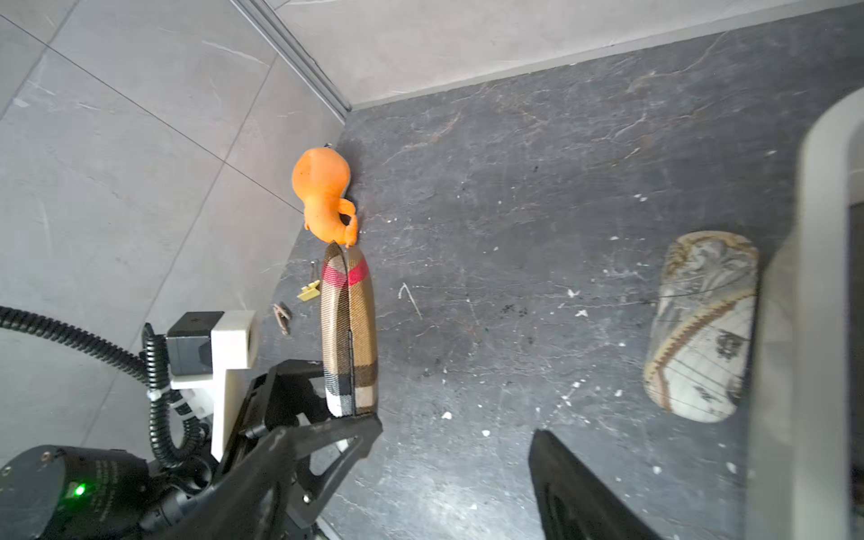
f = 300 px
**The map-print case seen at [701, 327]: still ahead of the fingertips after they advance 0.33 m in the direction they face?**
Nope.

**Is the map-print case positioned to the left or right of the gripper in this frame?**
Right.

